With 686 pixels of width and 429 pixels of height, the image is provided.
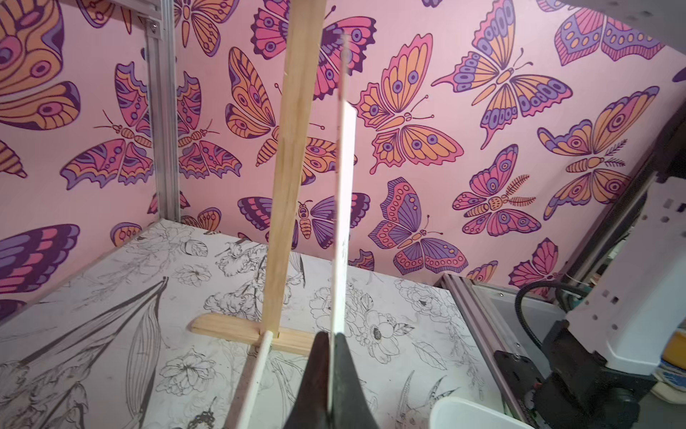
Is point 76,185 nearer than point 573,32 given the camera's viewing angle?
Yes

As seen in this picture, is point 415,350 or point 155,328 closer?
point 155,328

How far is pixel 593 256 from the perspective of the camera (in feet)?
1.792

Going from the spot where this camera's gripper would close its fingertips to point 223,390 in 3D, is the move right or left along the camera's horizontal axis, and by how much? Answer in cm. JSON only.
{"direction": "left", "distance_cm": 13.7}

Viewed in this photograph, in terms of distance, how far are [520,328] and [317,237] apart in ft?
1.600

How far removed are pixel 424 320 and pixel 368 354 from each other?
0.156 meters

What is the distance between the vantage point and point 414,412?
328 mm

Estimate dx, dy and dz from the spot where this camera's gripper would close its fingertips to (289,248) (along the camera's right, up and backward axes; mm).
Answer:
(-52, 7, -198)

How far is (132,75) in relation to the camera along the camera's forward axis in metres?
0.456

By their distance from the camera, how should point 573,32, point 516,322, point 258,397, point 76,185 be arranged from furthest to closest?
point 516,322 > point 573,32 > point 76,185 > point 258,397

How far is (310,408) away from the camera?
0.060 metres

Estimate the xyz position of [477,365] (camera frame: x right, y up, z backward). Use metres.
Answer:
(0.253, -0.252, -0.416)

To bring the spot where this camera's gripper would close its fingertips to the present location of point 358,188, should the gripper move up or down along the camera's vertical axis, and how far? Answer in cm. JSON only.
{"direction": "up", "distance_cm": 9.9}

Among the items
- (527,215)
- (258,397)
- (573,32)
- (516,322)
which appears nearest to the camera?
(258,397)

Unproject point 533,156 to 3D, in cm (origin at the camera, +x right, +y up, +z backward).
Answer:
(42.7, 10.7, -50.8)

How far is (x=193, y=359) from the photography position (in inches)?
12.83

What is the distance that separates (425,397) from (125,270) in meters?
0.533

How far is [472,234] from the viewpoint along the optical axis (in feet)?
1.935

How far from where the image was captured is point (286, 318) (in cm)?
41.6

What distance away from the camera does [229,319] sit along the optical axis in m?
0.377

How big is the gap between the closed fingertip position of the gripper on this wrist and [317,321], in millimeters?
357

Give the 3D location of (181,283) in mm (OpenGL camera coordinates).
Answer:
(-269, -123, -429)

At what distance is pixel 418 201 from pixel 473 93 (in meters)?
0.231

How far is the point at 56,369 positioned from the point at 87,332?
4.8cm

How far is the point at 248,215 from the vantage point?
0.628 meters

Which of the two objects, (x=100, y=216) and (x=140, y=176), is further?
(x=140, y=176)

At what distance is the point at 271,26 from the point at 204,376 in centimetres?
55.4
